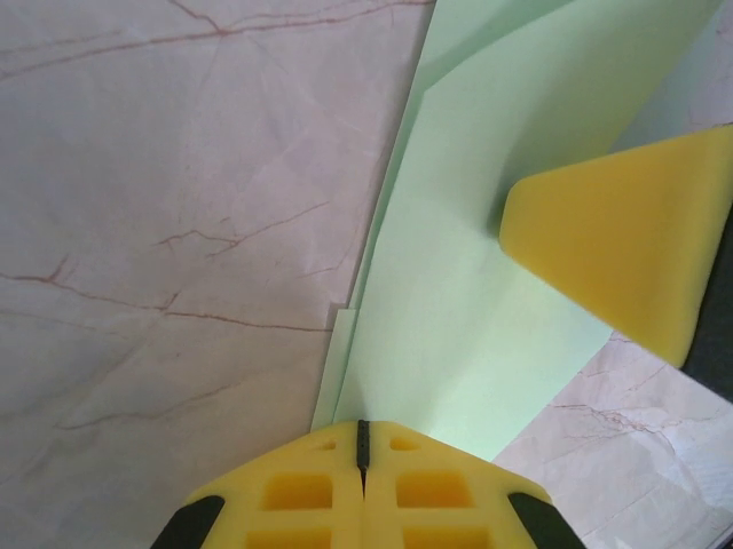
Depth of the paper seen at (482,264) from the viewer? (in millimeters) around 97 millimeters
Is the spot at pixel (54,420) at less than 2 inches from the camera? no
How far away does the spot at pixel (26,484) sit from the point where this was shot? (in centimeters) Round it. around 6 centimeters
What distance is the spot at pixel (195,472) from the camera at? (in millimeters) around 76 millimeters
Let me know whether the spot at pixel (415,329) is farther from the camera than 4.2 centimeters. yes
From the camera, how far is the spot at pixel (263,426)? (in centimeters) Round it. around 8 centimeters
